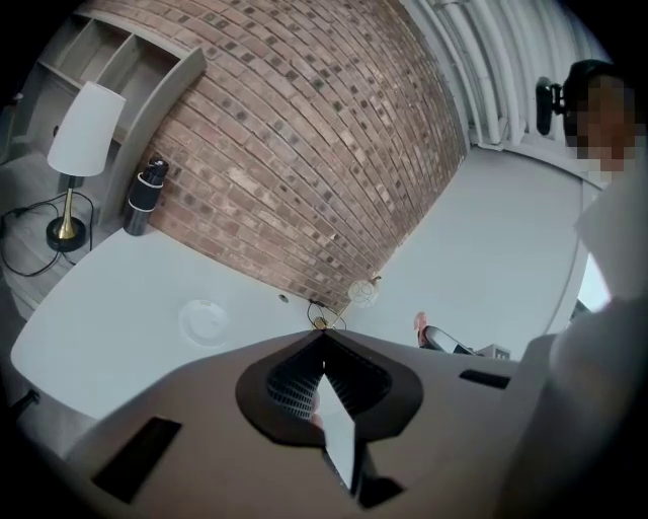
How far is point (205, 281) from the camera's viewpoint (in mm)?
464

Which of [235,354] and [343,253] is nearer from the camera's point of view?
[235,354]

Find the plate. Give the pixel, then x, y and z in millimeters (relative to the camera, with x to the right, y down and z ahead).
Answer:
[206, 320], at (-325, 181, 351)

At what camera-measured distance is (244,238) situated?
60.3cm

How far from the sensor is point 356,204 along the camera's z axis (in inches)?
29.34

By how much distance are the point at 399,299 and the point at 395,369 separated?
1050 mm

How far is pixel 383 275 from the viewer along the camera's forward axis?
1086 mm

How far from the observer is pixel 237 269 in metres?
0.653

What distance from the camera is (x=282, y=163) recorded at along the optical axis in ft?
1.713

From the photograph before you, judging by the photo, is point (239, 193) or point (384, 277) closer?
point (239, 193)

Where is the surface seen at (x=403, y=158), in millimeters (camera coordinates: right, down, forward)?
(458, -552, 716)

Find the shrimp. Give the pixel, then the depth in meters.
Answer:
(419, 327), 0.237 meters

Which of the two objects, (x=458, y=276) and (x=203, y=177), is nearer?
(x=203, y=177)

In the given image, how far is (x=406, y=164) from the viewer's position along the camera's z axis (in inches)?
29.30

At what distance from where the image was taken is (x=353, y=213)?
0.767 m

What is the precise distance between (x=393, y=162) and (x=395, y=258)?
662mm

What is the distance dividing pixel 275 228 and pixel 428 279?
975 millimetres

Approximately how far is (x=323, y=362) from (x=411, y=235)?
3.936 feet

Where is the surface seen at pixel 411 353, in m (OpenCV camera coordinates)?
(0.047, 0.051, 0.065)
